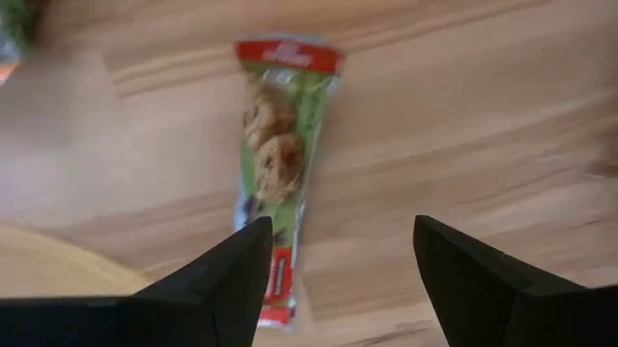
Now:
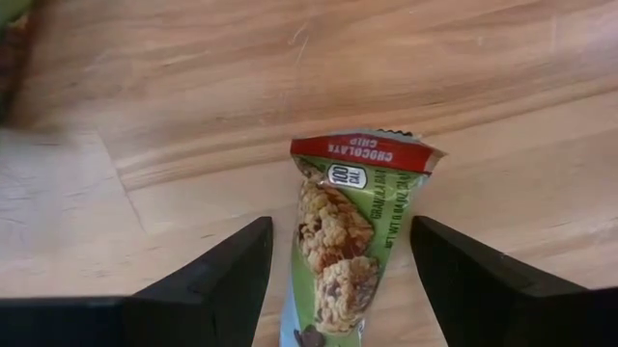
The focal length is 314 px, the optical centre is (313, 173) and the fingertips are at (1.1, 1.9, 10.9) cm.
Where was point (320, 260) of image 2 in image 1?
[257, 140]
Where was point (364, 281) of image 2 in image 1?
[292, 157]
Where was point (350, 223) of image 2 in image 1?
[279, 109]
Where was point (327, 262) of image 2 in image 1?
[263, 141]
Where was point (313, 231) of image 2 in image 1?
[252, 117]
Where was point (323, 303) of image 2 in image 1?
[260, 175]
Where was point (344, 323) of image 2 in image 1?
[277, 191]
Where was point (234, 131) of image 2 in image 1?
[201, 47]
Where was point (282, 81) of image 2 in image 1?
[239, 7]
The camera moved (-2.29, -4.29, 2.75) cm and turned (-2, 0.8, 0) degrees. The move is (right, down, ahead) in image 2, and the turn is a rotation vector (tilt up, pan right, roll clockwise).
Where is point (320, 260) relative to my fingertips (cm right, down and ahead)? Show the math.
Same point in image 1: (257, 140)
Lens distortion: small
Corrected for the turn = (257, 140) rotated by (2, -0.8, 0) degrees = (252, 129)
Disparity in y = 129 - 260 = -131 px
Pixels from centre = 129 - 173 = -44 px
Depth = (focal length * move down - pixels from centre * move ahead) / disparity = (314 * (-4.29) - (-44) * 2.75) / (-131) = (-1347.06 - (-121)) / (-131) = -1226.06 / (-131) = 9.4 cm
Right of the camera = (x - centre x) * depth / focal length = (320 - 313) * 9.4 / 314 = 0.2 cm
Down from the camera = (y - centre y) * depth / focal length = (260 - 173) * 9.4 / 314 = 2.6 cm
From the fingertips = (right, down, depth) - fingertips = (0.2, 2.6, 9.4) - (1.1, 1.9, 10.9) = (-0.9, 0.7, -1.5) cm
Between the fingers? yes
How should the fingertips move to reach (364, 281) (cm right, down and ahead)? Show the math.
Same point in image 1: (292, 157)
Lens distortion: small
Corrected for the turn = (292, 157) rotated by (2, -0.8, 0) degrees = (288, 146)
Disparity in y = 146 - 281 = -135 px
Pixels from centre = 146 - 173 = -27 px
Depth = (focal length * move down - pixels from centre * move ahead) / disparity = (314 * (-4.29) - (-27) * 2.75) / (-135) = (-1347.06 - (-74.25)) / (-135) = -1272.81 / (-135) = 9.4 cm
Right of the camera = (x - centre x) * depth / focal length = (364 - 313) * 9.4 / 314 = 1.5 cm
Down from the camera = (y - centre y) * depth / focal length = (281 - 173) * 9.4 / 314 = 3.2 cm
From the fingertips = (right, down, depth) - fingertips = (1.5, 3.2, 9.4) - (1.1, 1.9, 10.9) = (0.4, 1.3, -1.5) cm
Between the fingers? yes
